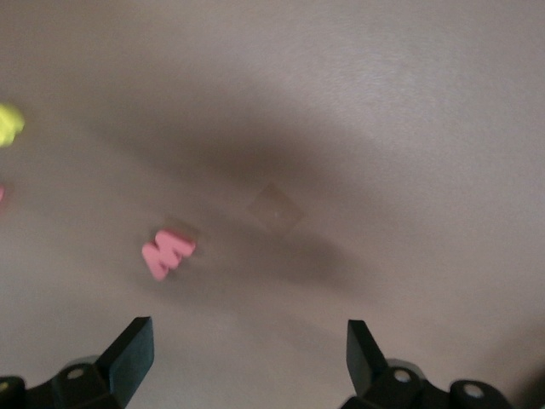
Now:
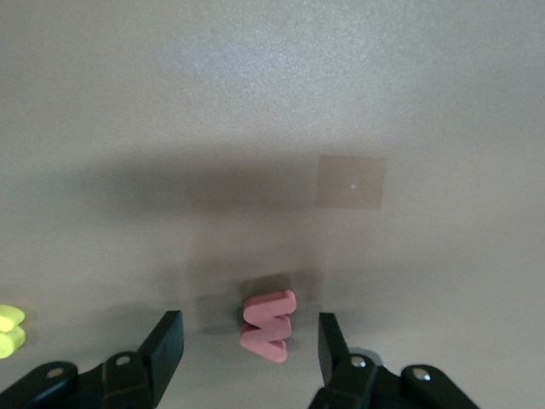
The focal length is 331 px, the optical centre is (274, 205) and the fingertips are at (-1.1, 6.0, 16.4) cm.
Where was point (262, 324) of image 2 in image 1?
[162, 249]
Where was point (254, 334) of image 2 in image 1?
[153, 250]
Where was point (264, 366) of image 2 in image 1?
[145, 275]
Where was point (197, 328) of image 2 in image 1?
[127, 223]
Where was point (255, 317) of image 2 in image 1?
[161, 241]
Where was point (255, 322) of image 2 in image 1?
[159, 244]
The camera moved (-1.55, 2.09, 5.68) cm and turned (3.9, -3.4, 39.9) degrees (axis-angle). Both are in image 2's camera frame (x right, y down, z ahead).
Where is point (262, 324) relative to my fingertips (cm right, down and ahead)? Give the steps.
Match in image 1: (162, 249)
Lens distortion: small, but there's too little parallax to triangulate reliably
Depth ≈ 15.7 cm
Right of the camera = (x - centre x) · depth / focal length = (262 - 274) · 15.7 / 331 = -0.6 cm
Down from the camera = (y - centre y) · depth / focal length = (324 - 205) · 15.7 / 331 = 5.6 cm
Offset = (right, down, depth) - fingertips = (-0.6, 5.6, 15.7) - (-1.1, 6.0, 16.4) = (0.5, -0.4, -0.7) cm
Between the fingers? yes
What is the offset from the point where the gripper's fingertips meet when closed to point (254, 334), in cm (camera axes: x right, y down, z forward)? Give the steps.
Match in image 1: (153, 250)
Lens distortion: small
Corrected for the turn = (153, 250) rotated by (-3.9, 3.4, -39.9) degrees = (236, 332)
Parallax in x = 236 - 254 = -18 px
Pixels from centre = 236 - 274 = -38 px
Depth = (focal length · move right - pixels from centre · move ahead) / parallax = (331 · (-1.55) - (-38) · 5.68) / (-18) = (-513.05 - (-215.84)) / (-18) = -297.21 / (-18) = 16.5 cm
Right of the camera = (x - centre x) · depth / focal length = (254 - 274) · 16.5 / 331 = -1.0 cm
Down from the camera = (y - centre y) · depth / focal length = (334 - 205) · 16.5 / 331 = 6.4 cm
Offset = (right, down, depth) - fingertips = (-1.0, 6.4, 16.5) - (-1.1, 6.0, 16.4) = (0.1, 0.4, 0.1) cm
Between the fingers? yes
